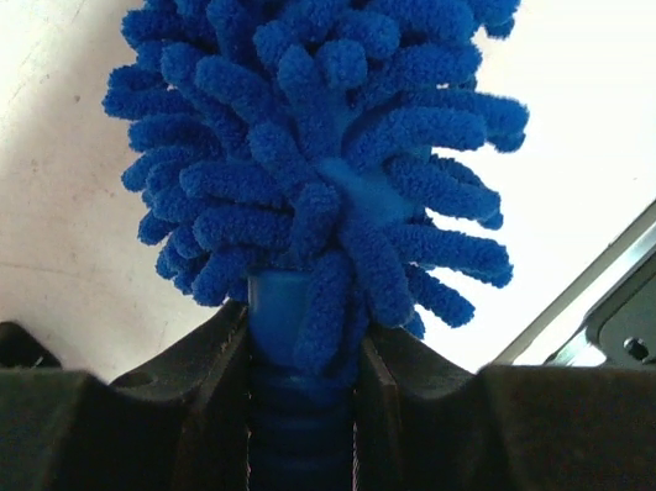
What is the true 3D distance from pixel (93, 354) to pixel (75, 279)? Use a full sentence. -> The direct distance between pixel (93, 354) and pixel (75, 279) works out to 0.04 m.
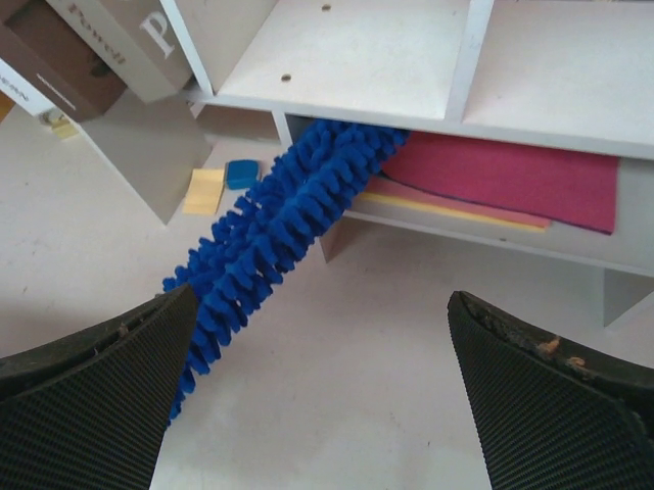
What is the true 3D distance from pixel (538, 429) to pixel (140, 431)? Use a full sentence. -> The direct distance between pixel (538, 429) and pixel (140, 431) works out to 0.10 m.
